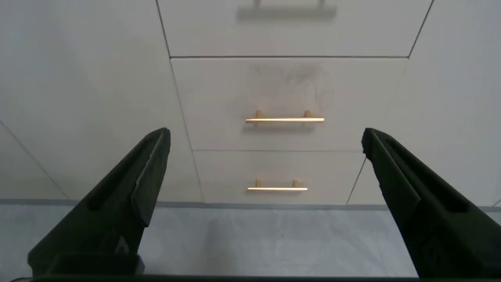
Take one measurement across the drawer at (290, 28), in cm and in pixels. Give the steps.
Physical size ≈ 40.9 cm
Endpoints: (164, 28), (419, 28)
Size in pixels = 419 - 164 = 255 px
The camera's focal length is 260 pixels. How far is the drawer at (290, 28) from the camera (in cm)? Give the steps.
Distance from the camera = focal length · physical size / size in pixels = 260 · 40.9 / 255 = 41.7 cm
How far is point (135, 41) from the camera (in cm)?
42.8
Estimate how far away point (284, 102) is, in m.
0.514
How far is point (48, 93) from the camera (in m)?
0.509
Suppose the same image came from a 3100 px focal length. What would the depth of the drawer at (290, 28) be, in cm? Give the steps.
Distance from the camera = focal length · physical size / size in pixels = 3100 · 40.9 / 255 = 497.2 cm
